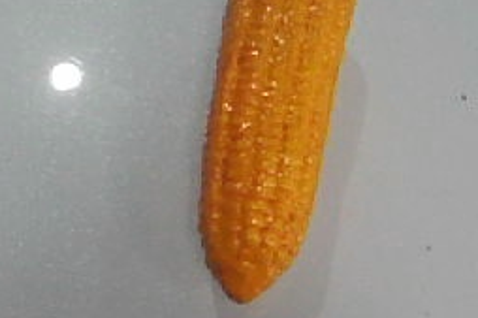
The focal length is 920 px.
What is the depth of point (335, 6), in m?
0.330
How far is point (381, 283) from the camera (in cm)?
33.0
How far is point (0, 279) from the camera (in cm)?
33.1
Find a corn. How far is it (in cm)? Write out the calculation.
Position in the image: (290, 10)
Edges: (210, 106), (326, 130)
Span in the image = sqrt((326 - 210)**2 + (130 - 106)**2) = 118 px
True span ~ 4.1 cm
Distance from the camera = focal length * true span / span in the image = 920 * 4.1 / 118 = 32.0 cm
